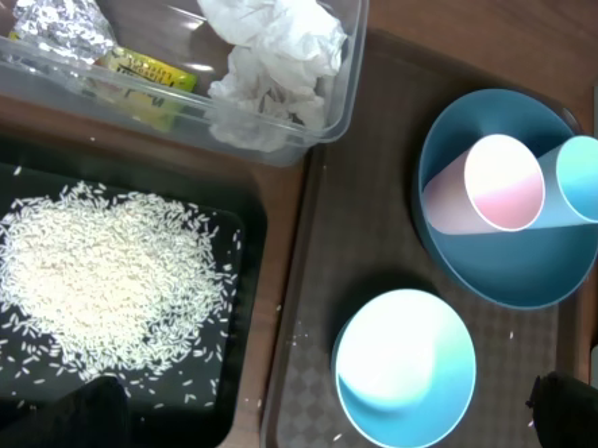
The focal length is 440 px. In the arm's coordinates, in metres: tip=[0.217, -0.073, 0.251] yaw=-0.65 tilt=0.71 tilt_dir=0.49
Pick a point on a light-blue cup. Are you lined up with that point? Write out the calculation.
Light-blue cup: pixel (402, 352)
Spot straight below the gripper: (210, 341)
Offset right in the image ≈ 0.158 m
Offset up in the image ≈ -0.009 m
Image right, in the arm's axes = (cos(yaw), sin(yaw)) = (cos(-0.65), sin(-0.65)) = (0.796, -0.605)
Image up, in the arm's axes = (-sin(yaw), cos(yaw)) = (0.605, 0.796)
Move = offset right · image right + offset up · image up = 0.158 · (0.796, -0.605) + (-0.009) · (0.605, 0.796) = (0.120, -0.103) m
New position = tip + move = (0.217, -0.073) + (0.120, -0.103) = (0.337, -0.176) m
Distance to move = √(0.120² + (-0.103)²) = 0.158 m
Lined up (within 0.02 m)? 0.158 ≥ 0.02, so no
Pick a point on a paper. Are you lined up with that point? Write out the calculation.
Paper: pixel (286, 34)
Spot straight below the gripper: (210, 341)
Offset right in the image ≈ 0.035 m
Offset up in the image ≈ 0.225 m
Image right, in the arm's axes = (cos(yaw), sin(yaw)) = (cos(-0.65), sin(-0.65)) = (0.796, -0.605)
Image up, in the arm's axes = (-sin(yaw), cos(yaw)) = (0.605, 0.796)
Move = offset right · image right + offset up · image up = 0.035 · (0.796, -0.605) + 0.225 · (0.605, 0.796) = (0.164, 0.158) m
New position = tip + move = (0.217, -0.073) + (0.164, 0.158) = (0.381, 0.085) m
Distance to move = √(0.164² + 0.158²) = 0.228 m
Lined up (within 0.02 m)? 0.228 ≥ 0.02, so no
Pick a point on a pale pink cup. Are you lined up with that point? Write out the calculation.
Pale pink cup: pixel (490, 201)
Spot straight below the gripper: (210, 341)
Offset right in the image ≈ 0.221 m
Offset up in the image ≈ 0.119 m
Image right, in the arm's axes = (cos(yaw), sin(yaw)) = (cos(-0.65), sin(-0.65)) = (0.796, -0.605)
Image up, in the arm's axes = (-sin(yaw), cos(yaw)) = (0.605, 0.796)
Move = offset right · image right + offset up · image up = 0.221 · (0.796, -0.605) + 0.119 · (0.605, 0.796) = (0.248, -0.039) m
New position = tip + move = (0.217, -0.073) + (0.248, -0.039) = (0.465, -0.112) m
Distance to move = √(0.248² + (-0.039)²) = 0.251 m
Lined up (within 0.02 m)? 0.251 ≥ 0.02, so no
